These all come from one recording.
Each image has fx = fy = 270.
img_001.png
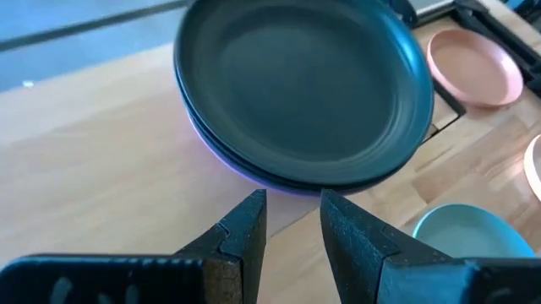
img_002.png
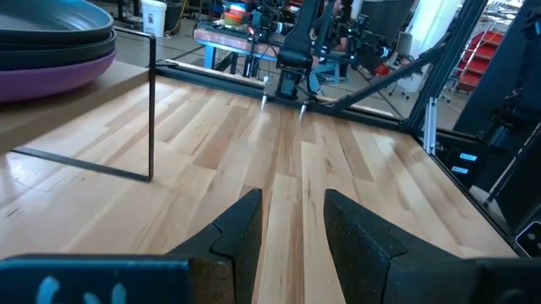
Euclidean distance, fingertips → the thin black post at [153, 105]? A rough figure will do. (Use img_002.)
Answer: About 25 centimetres
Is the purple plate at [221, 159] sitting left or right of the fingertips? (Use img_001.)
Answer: Left
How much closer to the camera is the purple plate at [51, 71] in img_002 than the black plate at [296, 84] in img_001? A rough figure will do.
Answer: 6 centimetres
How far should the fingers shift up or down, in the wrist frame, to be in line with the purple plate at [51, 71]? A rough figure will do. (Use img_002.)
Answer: Up: 5 centimetres
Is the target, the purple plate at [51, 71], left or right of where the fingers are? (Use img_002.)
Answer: Left
